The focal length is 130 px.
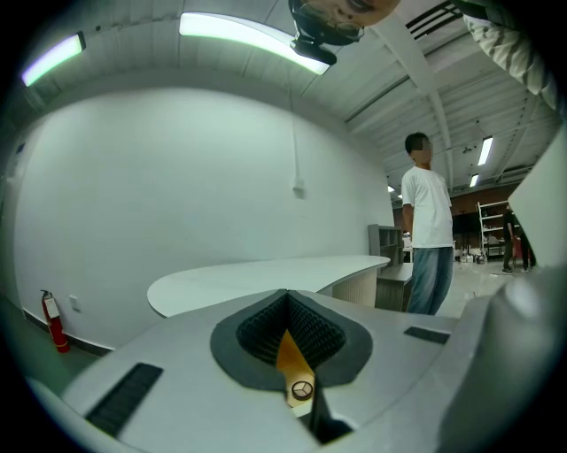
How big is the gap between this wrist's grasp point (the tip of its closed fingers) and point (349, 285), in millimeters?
628

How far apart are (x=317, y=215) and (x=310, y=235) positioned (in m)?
0.20

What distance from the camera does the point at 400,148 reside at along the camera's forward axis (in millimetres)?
2009

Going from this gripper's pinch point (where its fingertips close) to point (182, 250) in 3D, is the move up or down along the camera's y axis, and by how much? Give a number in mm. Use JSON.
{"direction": "down", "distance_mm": 101}

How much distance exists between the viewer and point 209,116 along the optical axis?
31.53 inches

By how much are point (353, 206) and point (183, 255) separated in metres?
1.62

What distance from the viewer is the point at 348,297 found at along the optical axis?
58.4 cm

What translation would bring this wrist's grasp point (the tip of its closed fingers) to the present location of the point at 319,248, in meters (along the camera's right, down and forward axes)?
(0.289, 0.149, 1.010)

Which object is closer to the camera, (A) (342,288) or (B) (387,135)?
(A) (342,288)

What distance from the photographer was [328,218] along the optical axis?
3.954 feet

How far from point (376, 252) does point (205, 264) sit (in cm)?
177.7

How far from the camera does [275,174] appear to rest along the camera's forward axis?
1.01 metres

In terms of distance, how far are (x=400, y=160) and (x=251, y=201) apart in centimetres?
357.1

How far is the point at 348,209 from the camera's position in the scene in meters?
1.36

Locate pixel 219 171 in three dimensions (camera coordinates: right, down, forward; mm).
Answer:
(-443, -363, 816)

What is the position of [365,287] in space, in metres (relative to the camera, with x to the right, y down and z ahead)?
(0.421, 0.328, 0.602)

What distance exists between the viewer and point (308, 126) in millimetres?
1261

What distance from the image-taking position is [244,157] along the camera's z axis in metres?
0.90

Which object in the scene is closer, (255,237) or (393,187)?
(255,237)

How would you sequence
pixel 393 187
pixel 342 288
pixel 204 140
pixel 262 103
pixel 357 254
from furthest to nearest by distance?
pixel 393 187
pixel 357 254
pixel 262 103
pixel 204 140
pixel 342 288

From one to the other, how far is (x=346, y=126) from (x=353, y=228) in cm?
159.4

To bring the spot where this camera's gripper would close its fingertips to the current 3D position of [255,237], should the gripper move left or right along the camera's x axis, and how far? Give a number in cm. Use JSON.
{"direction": "left", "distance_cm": 20.5}

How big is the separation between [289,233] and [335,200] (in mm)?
628

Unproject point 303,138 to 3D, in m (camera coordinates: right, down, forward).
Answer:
(0.185, -0.867, 1.197)

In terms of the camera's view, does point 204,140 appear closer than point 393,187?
Yes

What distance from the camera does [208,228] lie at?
2.476ft

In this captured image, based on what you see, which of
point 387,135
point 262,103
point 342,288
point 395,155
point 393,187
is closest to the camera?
point 342,288
